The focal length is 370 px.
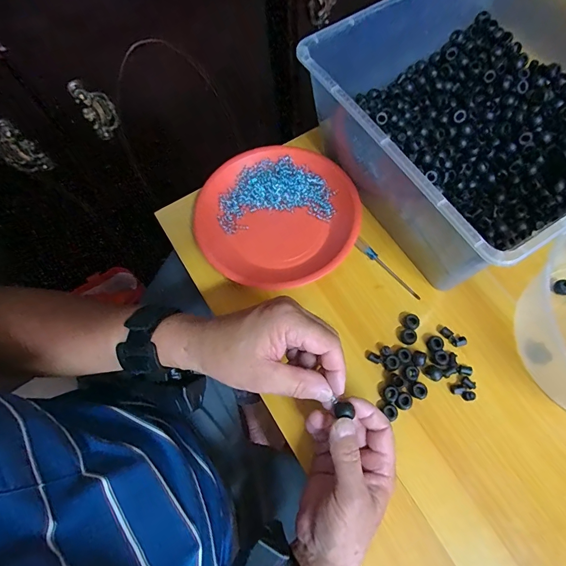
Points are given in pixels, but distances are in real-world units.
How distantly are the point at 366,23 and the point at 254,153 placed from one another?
0.187 meters

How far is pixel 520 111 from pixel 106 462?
56.7 cm

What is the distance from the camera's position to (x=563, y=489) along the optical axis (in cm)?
34.0

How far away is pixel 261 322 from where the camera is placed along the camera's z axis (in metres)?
0.284

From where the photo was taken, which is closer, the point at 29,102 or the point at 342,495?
the point at 342,495

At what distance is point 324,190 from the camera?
1.538 ft

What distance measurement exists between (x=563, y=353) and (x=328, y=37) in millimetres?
403

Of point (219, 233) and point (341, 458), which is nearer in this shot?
point (341, 458)

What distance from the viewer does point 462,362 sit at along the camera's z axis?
0.385 m

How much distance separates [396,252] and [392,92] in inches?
8.07

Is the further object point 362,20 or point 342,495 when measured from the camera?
point 362,20

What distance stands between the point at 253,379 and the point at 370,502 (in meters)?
0.138

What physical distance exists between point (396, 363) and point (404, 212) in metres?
0.173

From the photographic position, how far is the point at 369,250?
0.439m

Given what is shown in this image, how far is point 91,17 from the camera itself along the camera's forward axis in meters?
0.444

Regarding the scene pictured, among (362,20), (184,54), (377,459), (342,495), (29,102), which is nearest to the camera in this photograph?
(342,495)

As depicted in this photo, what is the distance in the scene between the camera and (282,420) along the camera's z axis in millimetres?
374

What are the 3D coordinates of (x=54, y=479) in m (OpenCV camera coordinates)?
(-0.156, 0.135, 0.248)

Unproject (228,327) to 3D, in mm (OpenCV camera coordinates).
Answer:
(-43, 36, 293)

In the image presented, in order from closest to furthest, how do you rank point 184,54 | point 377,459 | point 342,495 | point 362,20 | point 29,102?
point 342,495
point 377,459
point 362,20
point 29,102
point 184,54

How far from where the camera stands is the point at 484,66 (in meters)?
0.459

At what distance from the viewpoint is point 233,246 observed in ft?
1.511

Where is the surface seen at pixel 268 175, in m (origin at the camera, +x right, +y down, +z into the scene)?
(-0.018, -0.137, 0.478)
